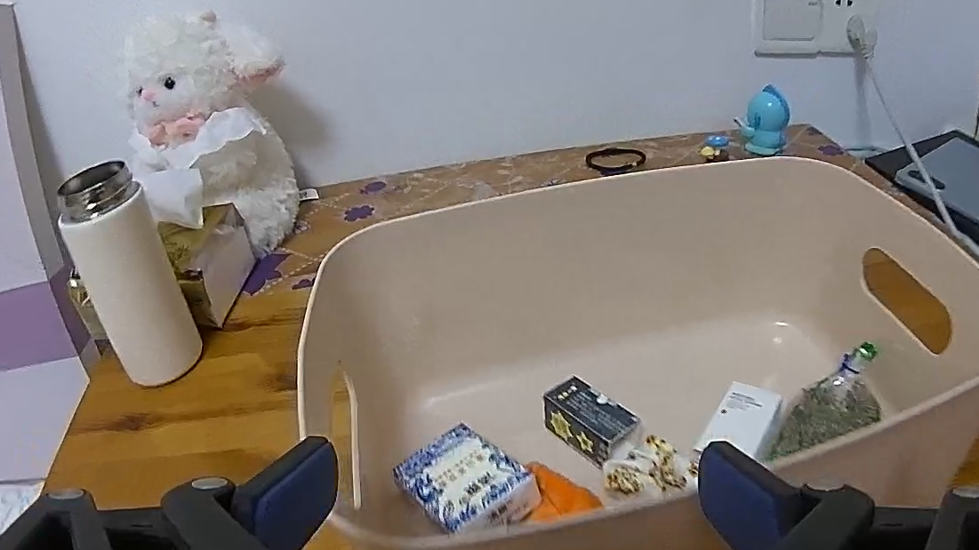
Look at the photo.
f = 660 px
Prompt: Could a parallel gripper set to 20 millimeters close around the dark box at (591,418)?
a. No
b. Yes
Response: a

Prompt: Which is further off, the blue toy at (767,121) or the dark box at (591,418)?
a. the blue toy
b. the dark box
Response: a

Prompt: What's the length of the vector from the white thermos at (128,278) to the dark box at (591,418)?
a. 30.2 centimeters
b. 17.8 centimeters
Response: a

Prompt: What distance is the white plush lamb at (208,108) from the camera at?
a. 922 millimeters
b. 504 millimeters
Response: b

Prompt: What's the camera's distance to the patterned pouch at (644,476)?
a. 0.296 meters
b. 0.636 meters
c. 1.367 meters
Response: a

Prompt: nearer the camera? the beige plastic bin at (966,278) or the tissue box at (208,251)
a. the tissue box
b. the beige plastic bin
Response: b

